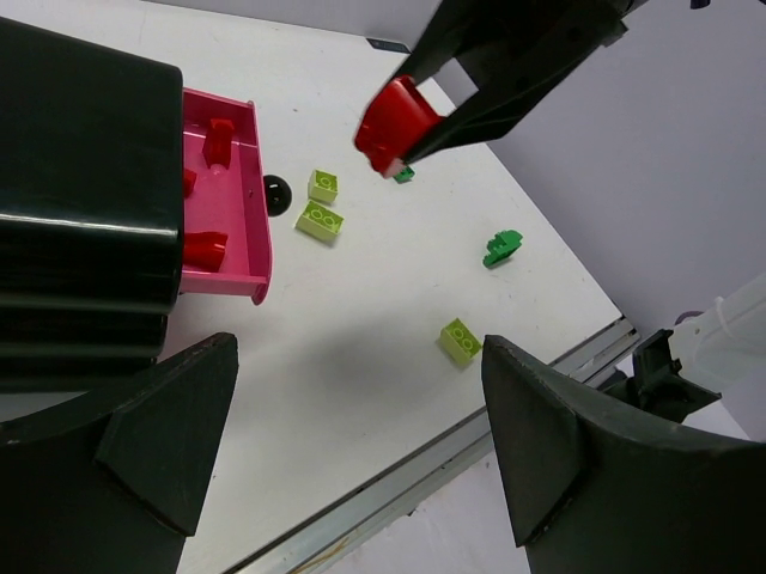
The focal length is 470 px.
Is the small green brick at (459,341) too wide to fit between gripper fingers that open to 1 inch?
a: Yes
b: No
a
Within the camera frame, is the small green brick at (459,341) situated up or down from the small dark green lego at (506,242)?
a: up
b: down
b
